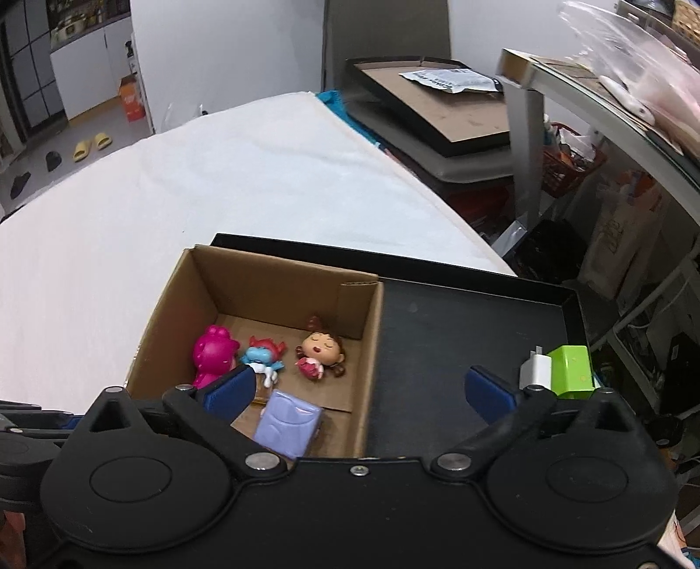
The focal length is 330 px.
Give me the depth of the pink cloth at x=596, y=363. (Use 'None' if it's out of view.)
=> None
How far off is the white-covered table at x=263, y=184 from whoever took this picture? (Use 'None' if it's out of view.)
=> 17.0 inches
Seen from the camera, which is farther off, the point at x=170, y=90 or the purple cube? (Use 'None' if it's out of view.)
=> the point at x=170, y=90
